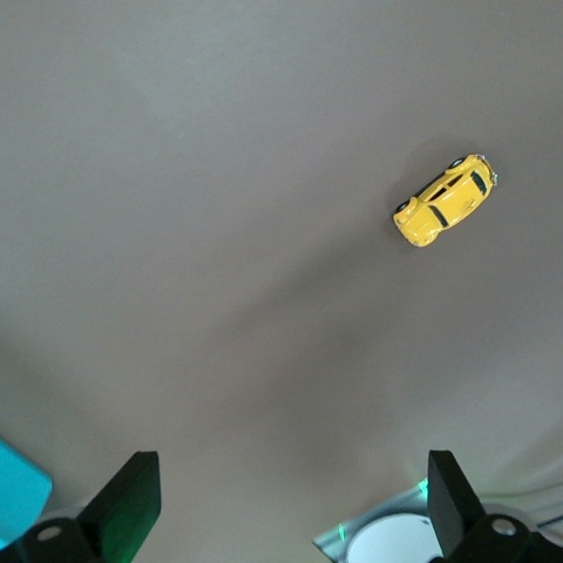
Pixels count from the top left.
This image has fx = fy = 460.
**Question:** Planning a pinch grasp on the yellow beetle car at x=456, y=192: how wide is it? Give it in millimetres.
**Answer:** 50 mm

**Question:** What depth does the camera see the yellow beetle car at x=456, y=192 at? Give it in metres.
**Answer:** 0.439 m

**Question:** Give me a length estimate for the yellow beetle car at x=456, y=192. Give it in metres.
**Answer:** 0.108 m

